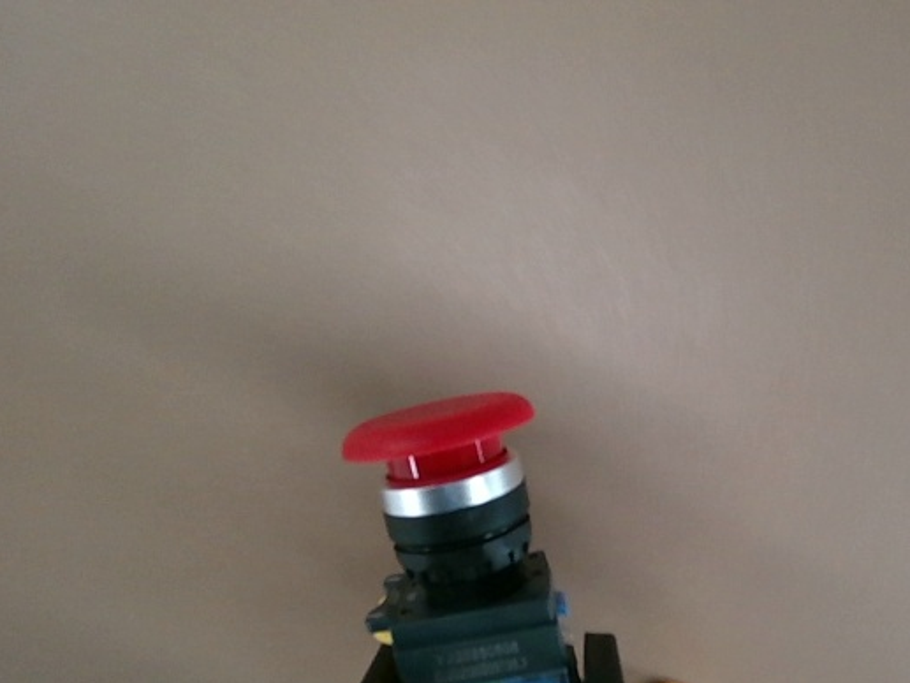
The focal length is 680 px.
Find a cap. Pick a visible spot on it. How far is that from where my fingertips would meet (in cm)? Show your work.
Where the fingertips would meet: at (505, 673), depth ≈ 16.4 cm
Cap: at (439, 430), depth ≈ 13.7 cm
Forward = object depth − fingertip depth = 13.7 − 16.4 = -2.7 cm
Right of the fingertips ≈ -1.1 cm
Down from the fingertips ≈ -5.9 cm
Distance = √(forward² + right² + down²) = √((-2.7)² + (-1.1)² + (-5.9)²) = 6.6 cm
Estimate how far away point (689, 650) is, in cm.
32.0
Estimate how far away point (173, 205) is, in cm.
26.9
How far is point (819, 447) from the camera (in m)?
0.305
